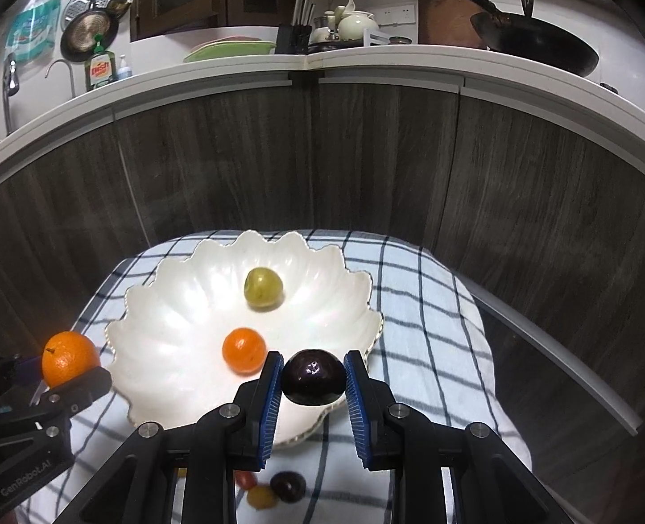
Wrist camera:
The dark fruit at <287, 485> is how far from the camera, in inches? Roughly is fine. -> 6 inches.
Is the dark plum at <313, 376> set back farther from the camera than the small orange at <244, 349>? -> No.
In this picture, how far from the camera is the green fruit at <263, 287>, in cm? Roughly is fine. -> 31 centimetres.
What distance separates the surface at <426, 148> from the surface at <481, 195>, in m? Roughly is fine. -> 0.12 metres.
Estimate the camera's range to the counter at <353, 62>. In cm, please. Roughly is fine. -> 42 centimetres.
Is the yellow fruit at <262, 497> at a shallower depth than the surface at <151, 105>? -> Yes.
